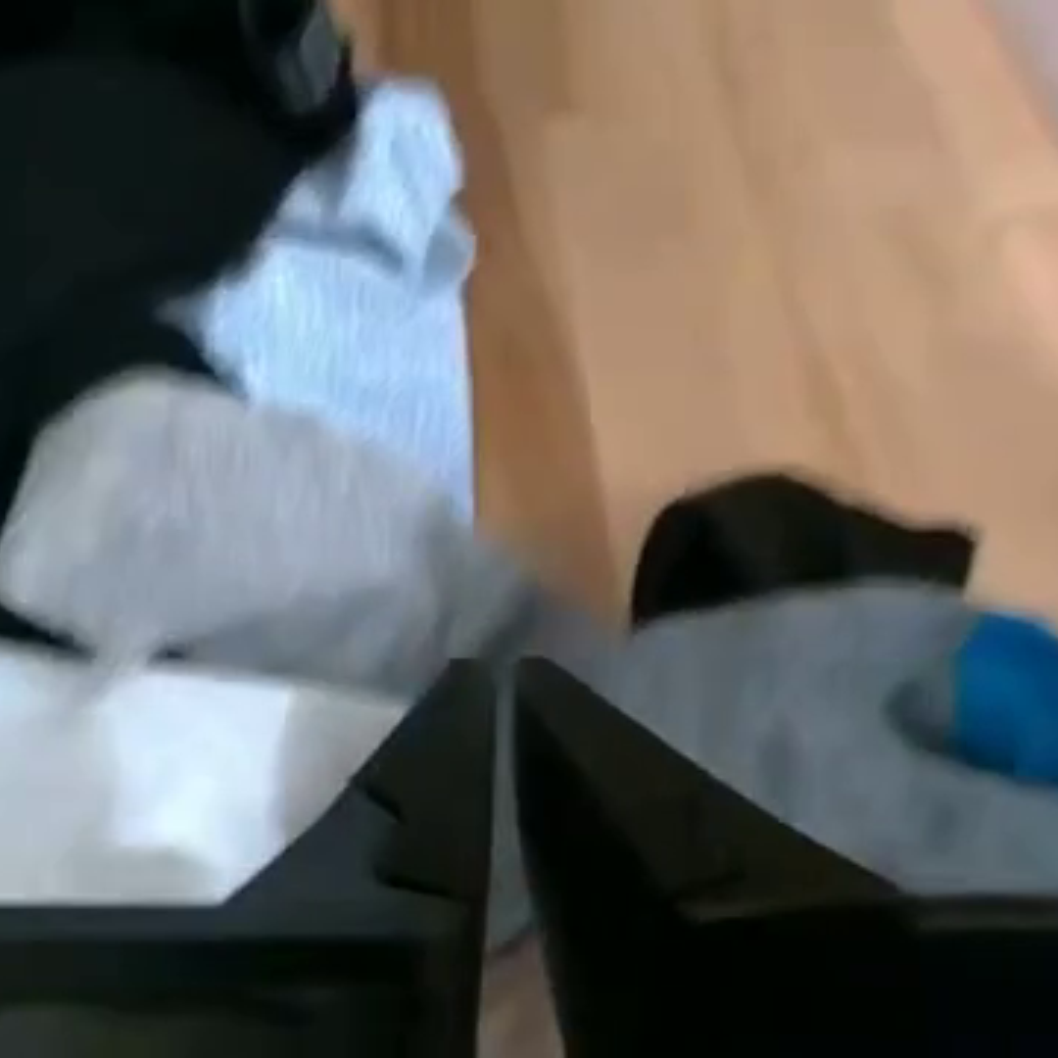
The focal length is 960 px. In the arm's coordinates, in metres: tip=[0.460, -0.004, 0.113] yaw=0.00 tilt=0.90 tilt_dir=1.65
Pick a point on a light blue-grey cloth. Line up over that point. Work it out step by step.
Light blue-grey cloth: at (327, 324)
Where the gripper would land: (521, 891)
Gap right in the image ≈ -0.043 m
Gap up in the image ≈ 0.131 m
Image right, in the arm's axes = (cos(yaw), sin(yaw)) = (cos(0.00), sin(0.00)) = (1.000, 0.000)
Image up, in the arm's axes = (-sin(yaw), cos(yaw)) = (0.000, 1.000)
Move = gap right × image right + gap up × image up = -0.043 × (1.000, 0.000) + 0.131 × (0.000, 1.000) = (-0.043, 0.131) m
Target = tip + move = (0.460, -0.004) + (-0.043, 0.131) = (0.417, 0.127) m
Length of the move = √((-0.043)² + 0.131²) = 0.138 m
Already lined up (within 0.02 m)? 0.138 ≥ 0.02, so no
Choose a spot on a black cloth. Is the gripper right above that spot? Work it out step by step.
Black cloth: at (759, 539)
Where the gripper would land: (521, 891)
Gap right in the image ≈ 0.052 m
Gap up in the image ≈ 0.058 m
Image right, in the arm's axes = (cos(yaw), sin(yaw)) = (cos(0.00), sin(0.00)) = (1.000, 0.000)
Image up, in the arm's axes = (-sin(yaw), cos(yaw)) = (0.000, 1.000)
Move = gap right × image right + gap up × image up = 0.052 × (1.000, 0.000) + 0.058 × (0.000, 1.000) = (0.052, 0.058) m
Target = tip + move = (0.460, -0.004) + (0.052, 0.058) = (0.512, 0.054) m
Length of the move = √(0.052² + 0.058²) = 0.078 m
Lined up (within 0.02 m)? 0.078 ≥ 0.02, so no
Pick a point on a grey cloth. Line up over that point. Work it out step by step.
Grey cloth: at (230, 539)
Where the gripper would land: (521, 891)
Gap right in the image ≈ -0.050 m
Gap up in the image ≈ 0.049 m
Image right, in the arm's axes = (cos(yaw), sin(yaw)) = (cos(0.00), sin(0.00)) = (1.000, 0.000)
Image up, in the arm's axes = (-sin(yaw), cos(yaw)) = (0.000, 1.000)
Move = gap right × image right + gap up × image up = -0.050 × (1.000, 0.000) + 0.049 × (0.000, 1.000) = (-0.050, 0.049) m
Target = tip + move = (0.460, -0.004) + (-0.050, 0.049) = (0.410, 0.045) m
Length of the move = √((-0.050)² + 0.049²) = 0.070 m
Already lined up (within 0.02 m)? 0.070 ≥ 0.02, so no
